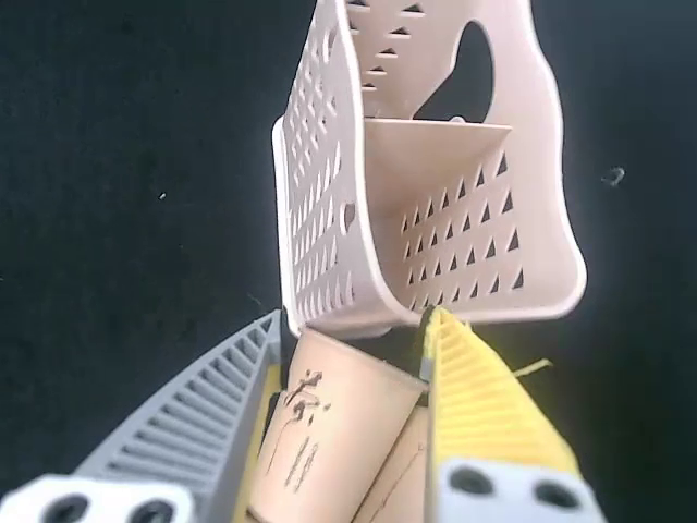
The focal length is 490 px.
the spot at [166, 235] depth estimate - 291 millimeters.
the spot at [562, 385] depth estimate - 331 millimeters.
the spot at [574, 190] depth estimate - 370 millimeters.
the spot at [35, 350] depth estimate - 261 millimeters.
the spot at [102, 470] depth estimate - 80 millimeters.
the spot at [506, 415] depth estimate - 95 millimeters.
